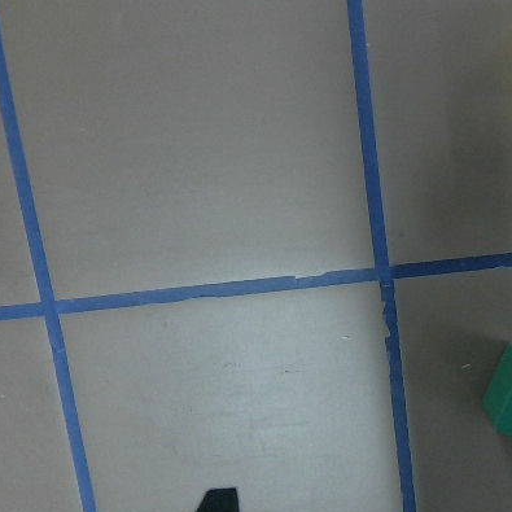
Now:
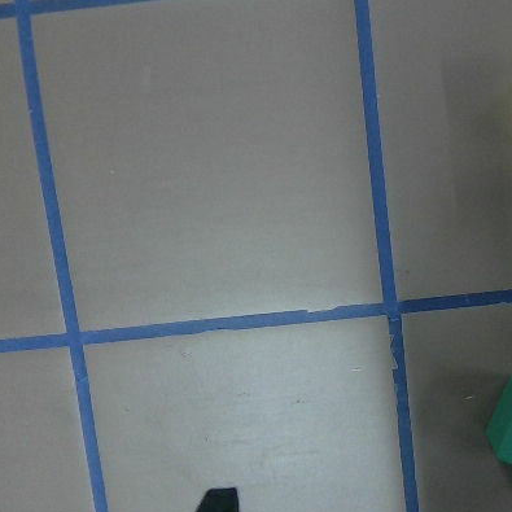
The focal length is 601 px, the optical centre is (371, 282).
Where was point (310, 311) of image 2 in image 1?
[298, 277]
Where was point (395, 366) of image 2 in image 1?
[388, 334]
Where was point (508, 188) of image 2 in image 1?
[507, 144]
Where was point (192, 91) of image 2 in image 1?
[167, 40]
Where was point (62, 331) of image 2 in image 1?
[36, 300]
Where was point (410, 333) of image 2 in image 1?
[403, 300]
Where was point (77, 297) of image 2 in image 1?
[50, 264]
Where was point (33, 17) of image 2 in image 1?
out of view
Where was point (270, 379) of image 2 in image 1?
[256, 348]
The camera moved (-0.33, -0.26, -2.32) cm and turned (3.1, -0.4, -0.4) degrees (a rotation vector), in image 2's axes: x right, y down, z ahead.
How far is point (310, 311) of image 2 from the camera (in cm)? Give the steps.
Same point in image 1: (298, 277)
Lens distortion: small
Without the rotation = (298, 277) rotated by (-3.1, 0.4, 0.4) degrees = (302, 309)
Disparity in x = 302 - 310 = -8 px, too small to triangulate
Estimated depth ≈ 44.4 cm
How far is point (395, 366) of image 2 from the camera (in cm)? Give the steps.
Same point in image 1: (388, 334)
Lens distortion: small
Without the rotation = (388, 334) rotated by (-3.1, 0.4, 0.4) degrees = (392, 367)
Disparity in x = 392 - 395 = -3 px, too small to triangulate
Estimated depth ≈ 44.8 cm
